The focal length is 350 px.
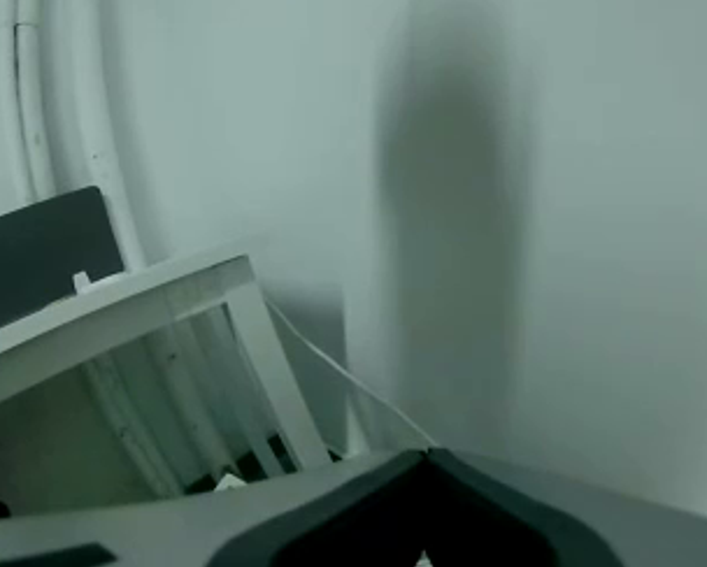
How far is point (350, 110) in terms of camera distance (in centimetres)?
46.1

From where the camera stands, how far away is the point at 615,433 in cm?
32.0

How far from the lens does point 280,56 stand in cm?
53.8

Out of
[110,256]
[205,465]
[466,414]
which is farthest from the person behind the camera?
[205,465]

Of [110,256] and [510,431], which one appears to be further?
[110,256]

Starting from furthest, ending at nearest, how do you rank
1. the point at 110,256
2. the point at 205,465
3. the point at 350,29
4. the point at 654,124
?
the point at 205,465 > the point at 110,256 > the point at 350,29 > the point at 654,124

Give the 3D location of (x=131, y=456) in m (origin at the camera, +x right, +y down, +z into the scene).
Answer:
(-0.624, 0.460, 0.869)

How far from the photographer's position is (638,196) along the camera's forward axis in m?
0.23

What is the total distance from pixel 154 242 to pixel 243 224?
36.2cm

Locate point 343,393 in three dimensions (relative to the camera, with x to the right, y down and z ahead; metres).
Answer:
(-0.028, 0.248, 0.784)

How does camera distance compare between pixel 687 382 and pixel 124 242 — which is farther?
pixel 124 242

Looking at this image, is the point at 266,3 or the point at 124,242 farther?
the point at 124,242

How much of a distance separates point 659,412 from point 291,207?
2.114 ft

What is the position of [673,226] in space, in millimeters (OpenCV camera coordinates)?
(263, -50, 218)

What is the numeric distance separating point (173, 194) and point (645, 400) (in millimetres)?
1203

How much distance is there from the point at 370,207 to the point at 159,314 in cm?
30.6

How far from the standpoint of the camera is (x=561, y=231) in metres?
0.30

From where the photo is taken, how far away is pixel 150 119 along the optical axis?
982 millimetres

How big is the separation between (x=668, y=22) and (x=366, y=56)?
1.105ft

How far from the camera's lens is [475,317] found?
42.3 cm

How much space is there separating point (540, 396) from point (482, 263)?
0.19 meters

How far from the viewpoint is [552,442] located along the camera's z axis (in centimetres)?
39.7

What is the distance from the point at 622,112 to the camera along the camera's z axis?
220 millimetres
